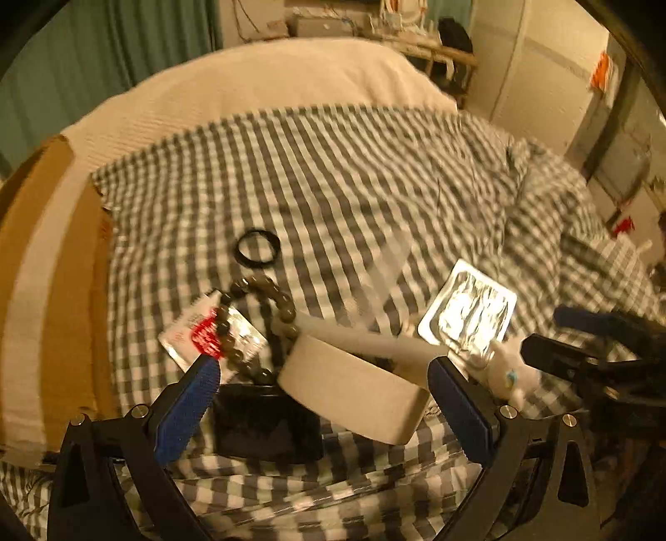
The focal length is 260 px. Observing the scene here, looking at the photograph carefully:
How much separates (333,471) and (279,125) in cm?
36.3

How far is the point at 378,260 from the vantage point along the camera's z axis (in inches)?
8.11

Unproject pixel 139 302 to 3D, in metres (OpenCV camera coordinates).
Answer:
(-0.154, 0.015, 0.174)

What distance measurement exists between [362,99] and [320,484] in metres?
0.49

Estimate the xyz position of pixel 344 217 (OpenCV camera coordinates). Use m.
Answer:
(0.019, -0.061, 0.227)

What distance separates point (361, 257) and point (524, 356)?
0.474ft

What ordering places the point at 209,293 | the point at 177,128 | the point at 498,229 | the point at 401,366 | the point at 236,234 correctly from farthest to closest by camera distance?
the point at 177,128, the point at 498,229, the point at 236,234, the point at 209,293, the point at 401,366

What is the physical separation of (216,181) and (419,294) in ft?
0.77

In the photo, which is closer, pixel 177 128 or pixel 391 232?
pixel 391 232

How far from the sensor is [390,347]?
15.3cm

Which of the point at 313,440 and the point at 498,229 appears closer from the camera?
the point at 313,440

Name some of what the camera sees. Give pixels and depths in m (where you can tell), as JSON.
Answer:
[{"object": "cardboard box", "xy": [54, 266]}, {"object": "tape roll", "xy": [354, 395], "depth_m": 0.096}]

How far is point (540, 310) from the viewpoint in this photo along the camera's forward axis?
18.5cm

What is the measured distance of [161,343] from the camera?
0.16 m

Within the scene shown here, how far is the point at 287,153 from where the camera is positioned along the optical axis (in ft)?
0.89

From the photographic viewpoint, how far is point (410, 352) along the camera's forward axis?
147mm

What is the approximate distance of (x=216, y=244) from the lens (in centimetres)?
20.6

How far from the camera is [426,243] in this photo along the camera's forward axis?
8.48 inches
